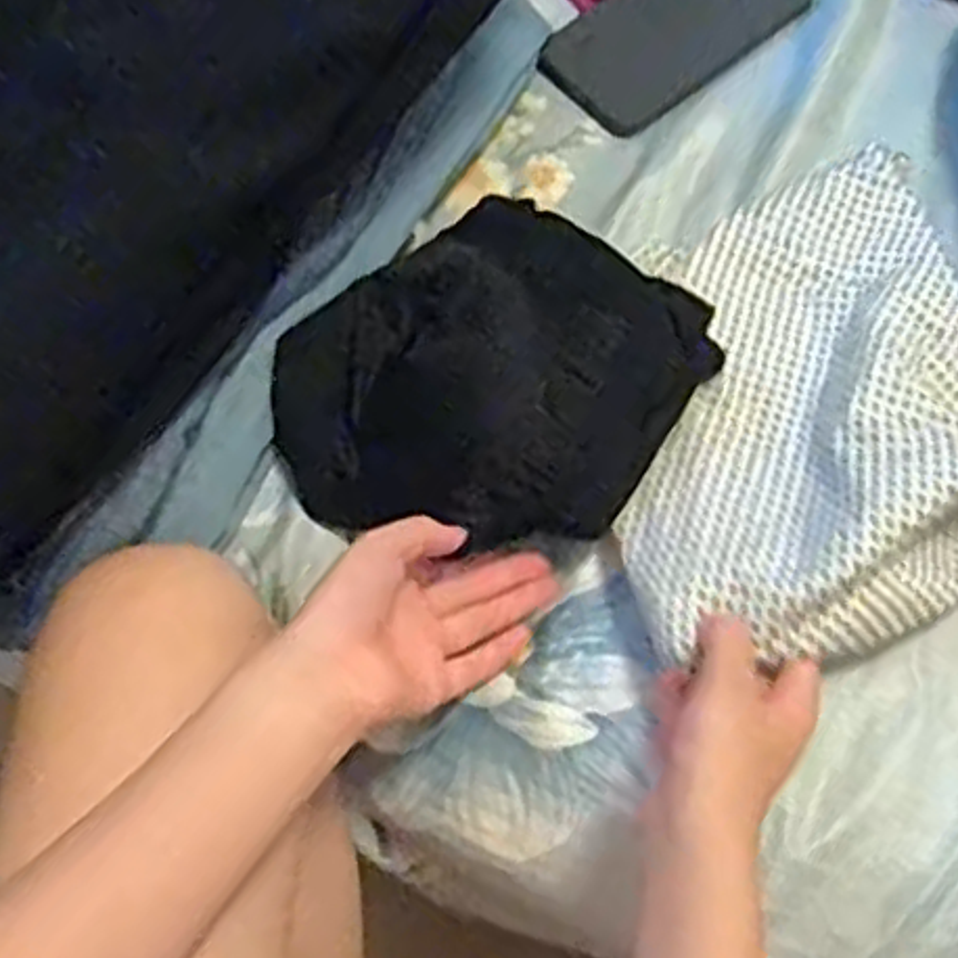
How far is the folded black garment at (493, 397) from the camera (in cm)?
56.3
